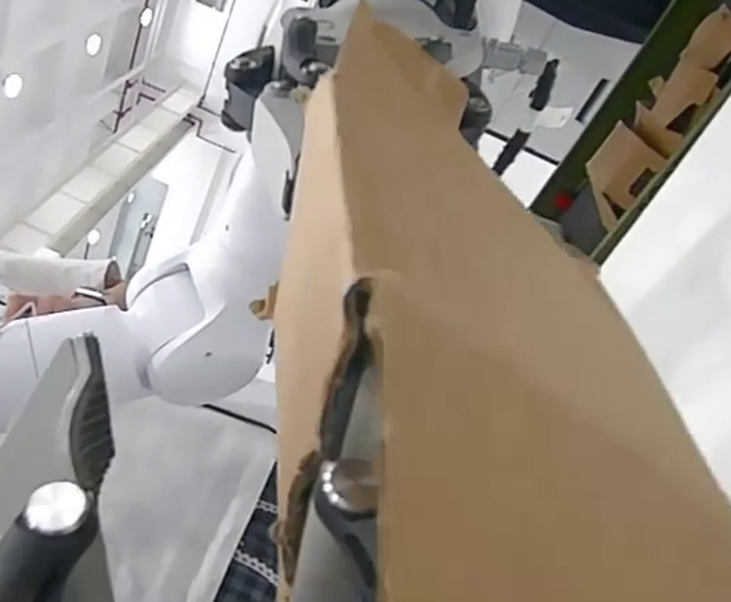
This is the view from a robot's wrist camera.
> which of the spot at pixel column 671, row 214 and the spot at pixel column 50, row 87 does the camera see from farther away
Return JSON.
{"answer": "spot at pixel column 50, row 87"}
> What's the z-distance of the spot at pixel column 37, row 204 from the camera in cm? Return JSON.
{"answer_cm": 580.4}
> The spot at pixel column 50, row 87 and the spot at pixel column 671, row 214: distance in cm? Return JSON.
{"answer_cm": 614.0}
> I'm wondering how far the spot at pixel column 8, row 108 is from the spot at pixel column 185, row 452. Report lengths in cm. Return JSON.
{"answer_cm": 550.1}
